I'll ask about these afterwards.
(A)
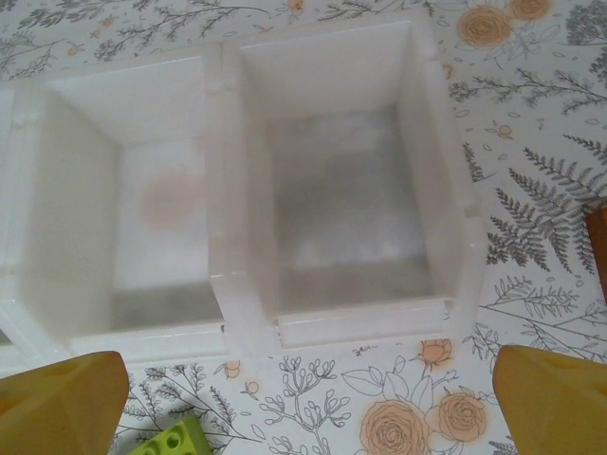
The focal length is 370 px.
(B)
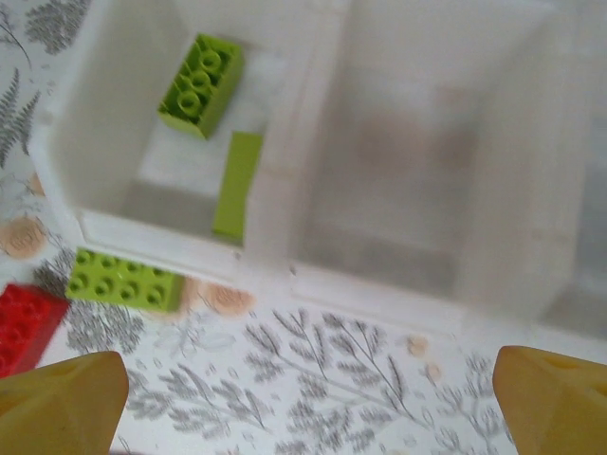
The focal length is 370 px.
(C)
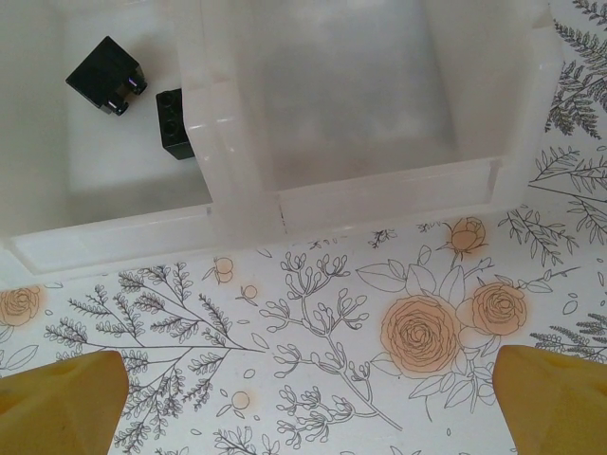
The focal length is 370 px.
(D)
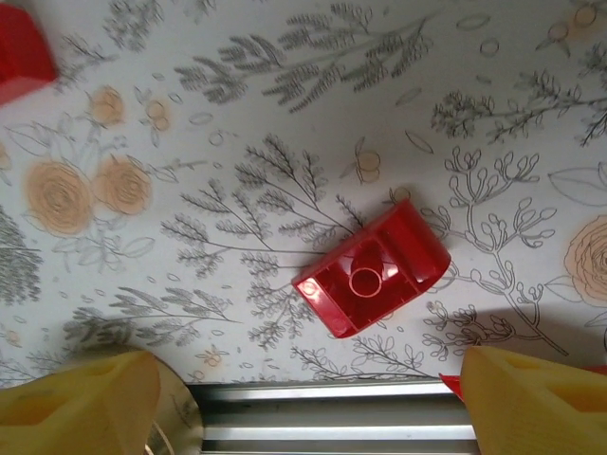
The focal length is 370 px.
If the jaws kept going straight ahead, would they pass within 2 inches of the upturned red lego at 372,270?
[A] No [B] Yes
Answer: B
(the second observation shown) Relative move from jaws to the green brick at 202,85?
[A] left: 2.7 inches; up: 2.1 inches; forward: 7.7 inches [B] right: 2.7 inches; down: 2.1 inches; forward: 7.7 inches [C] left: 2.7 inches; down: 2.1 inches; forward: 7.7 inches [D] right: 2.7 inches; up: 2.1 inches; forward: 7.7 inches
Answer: A
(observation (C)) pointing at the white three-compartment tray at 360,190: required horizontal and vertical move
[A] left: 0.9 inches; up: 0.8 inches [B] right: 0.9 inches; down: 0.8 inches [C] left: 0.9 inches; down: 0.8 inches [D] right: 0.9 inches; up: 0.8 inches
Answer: D
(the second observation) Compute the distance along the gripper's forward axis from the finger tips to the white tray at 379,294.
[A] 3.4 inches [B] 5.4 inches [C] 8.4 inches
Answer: A
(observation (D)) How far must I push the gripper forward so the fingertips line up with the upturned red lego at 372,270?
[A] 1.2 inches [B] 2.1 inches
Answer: B
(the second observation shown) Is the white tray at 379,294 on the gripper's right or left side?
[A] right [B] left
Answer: A
